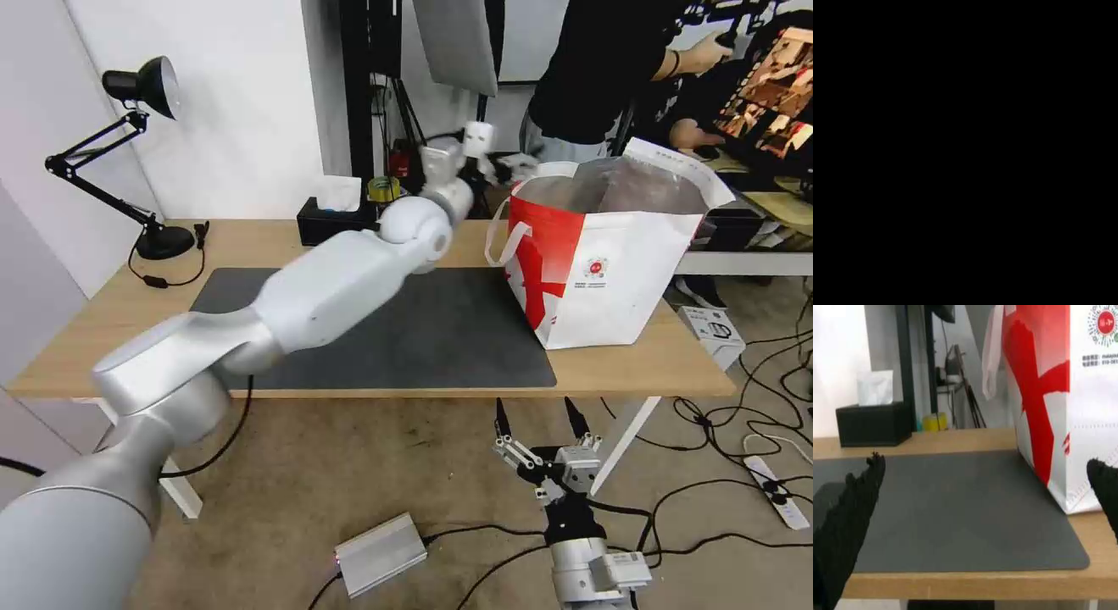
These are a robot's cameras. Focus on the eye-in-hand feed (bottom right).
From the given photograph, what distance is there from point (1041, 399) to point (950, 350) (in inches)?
106.09

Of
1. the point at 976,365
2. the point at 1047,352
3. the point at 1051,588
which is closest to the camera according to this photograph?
the point at 1051,588

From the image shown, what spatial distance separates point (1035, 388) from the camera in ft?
1.199

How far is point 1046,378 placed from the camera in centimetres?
34.7

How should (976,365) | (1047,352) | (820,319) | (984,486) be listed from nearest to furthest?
(1047,352)
(984,486)
(820,319)
(976,365)

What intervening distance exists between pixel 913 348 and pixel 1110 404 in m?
1.024

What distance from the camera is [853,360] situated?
905 mm

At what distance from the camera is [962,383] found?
2.800 m

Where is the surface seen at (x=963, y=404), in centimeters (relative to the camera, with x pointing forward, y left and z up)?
(303.5, 2.1, 49.3)

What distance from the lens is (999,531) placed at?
341 millimetres

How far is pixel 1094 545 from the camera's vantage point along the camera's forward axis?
30.3cm

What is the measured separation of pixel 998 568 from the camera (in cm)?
28.0

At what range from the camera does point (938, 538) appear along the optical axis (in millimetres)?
338

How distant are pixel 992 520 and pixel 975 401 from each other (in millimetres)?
2678

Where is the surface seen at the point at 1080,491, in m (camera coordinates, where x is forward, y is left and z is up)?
(0.346, -0.165, -0.037)

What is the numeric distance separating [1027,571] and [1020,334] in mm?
265

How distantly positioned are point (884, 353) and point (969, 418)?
7.390 feet

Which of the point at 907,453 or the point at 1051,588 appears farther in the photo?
the point at 907,453

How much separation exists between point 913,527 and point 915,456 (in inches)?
12.08

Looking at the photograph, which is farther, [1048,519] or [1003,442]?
[1003,442]

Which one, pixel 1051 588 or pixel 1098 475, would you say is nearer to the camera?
pixel 1098 475

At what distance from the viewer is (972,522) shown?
36.3cm

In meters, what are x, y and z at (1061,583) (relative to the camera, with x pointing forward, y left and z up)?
(0.268, -0.107, -0.106)
